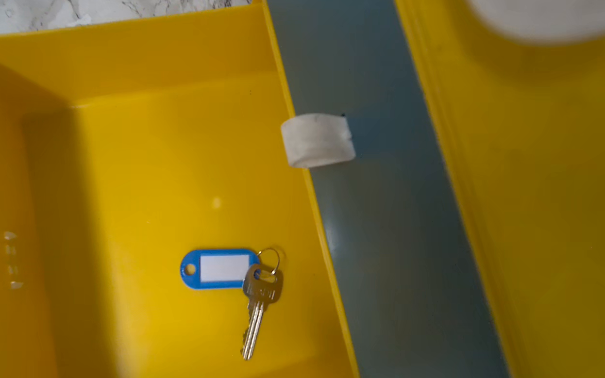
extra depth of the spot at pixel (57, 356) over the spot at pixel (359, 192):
4 centimetres.
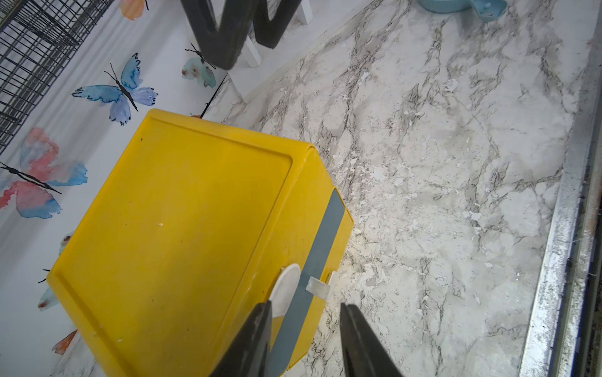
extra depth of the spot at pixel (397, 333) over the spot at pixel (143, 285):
12 centimetres.
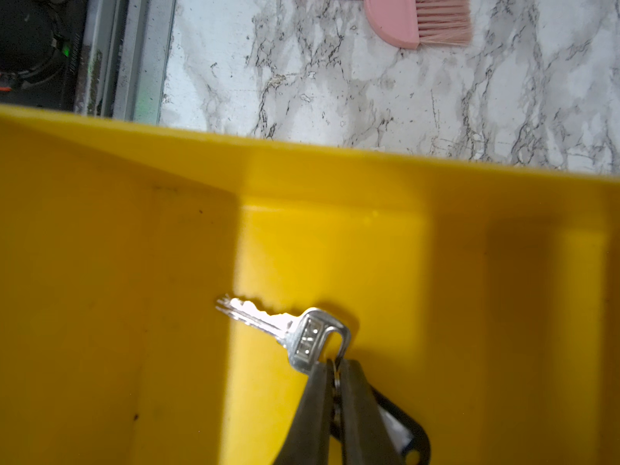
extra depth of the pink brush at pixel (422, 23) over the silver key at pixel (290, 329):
16 centimetres.
